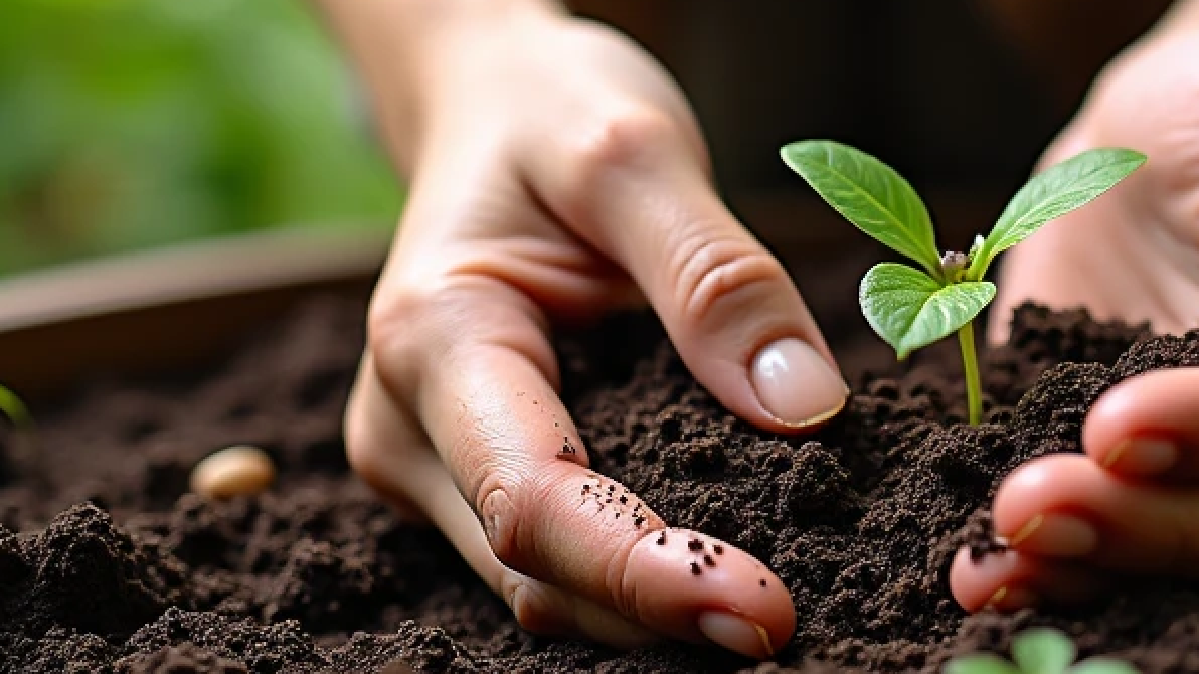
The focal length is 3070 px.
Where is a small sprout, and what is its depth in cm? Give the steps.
Pixel: (912, 236)
Endpoints: (855, 228), (1143, 161)
Span in the image = √((1143 - 855)² + (228 - 161)²) = 296 px
Actual span ≈ 6.3 cm
Distance = focal length · actual span / span in the image = 3070 · 6.3 / 296 = 65.3 cm
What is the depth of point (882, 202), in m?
0.665
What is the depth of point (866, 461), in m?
0.680
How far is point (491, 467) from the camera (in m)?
0.651
